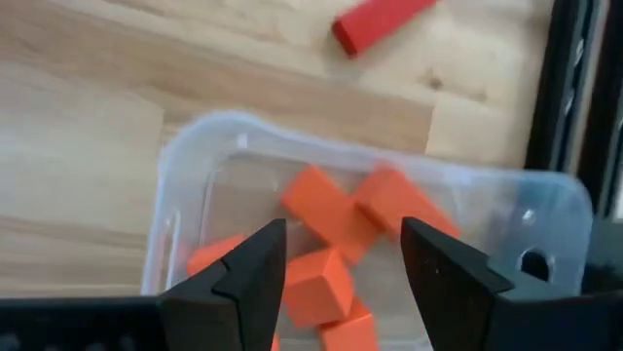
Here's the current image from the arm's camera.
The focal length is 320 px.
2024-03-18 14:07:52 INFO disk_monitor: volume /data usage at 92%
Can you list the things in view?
In view are a see-through container with several orange blocks in it, a red block outside it, a wooden surface, dark gripper fingers and some black parts at the right edge.
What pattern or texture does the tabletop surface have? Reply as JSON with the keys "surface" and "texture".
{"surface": "tabletop", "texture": "wood grain"}
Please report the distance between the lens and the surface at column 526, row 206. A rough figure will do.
24 centimetres.
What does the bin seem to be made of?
The bin seems to be made of clear or translucent plastic.
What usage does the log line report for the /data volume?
The log line reports that the /data volume is at 92% usage.
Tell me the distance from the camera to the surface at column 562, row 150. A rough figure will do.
23 centimetres.
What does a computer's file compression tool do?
It packs files into a smaller form so they take up less storage space or are quicker to send.
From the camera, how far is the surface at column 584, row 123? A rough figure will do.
24 centimetres.
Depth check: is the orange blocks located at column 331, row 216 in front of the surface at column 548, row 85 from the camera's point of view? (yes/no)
Yes.
